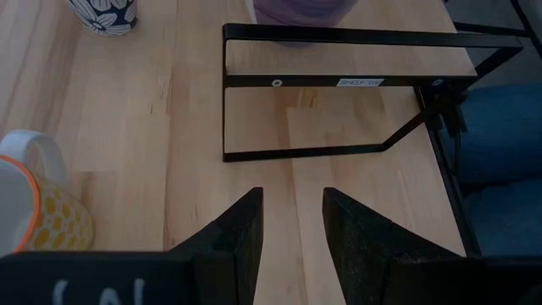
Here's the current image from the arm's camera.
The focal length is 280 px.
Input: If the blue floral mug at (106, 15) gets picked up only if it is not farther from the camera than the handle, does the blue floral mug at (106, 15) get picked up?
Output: no
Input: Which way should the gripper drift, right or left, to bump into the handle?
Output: left
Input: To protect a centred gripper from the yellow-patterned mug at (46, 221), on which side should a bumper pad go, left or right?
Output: left
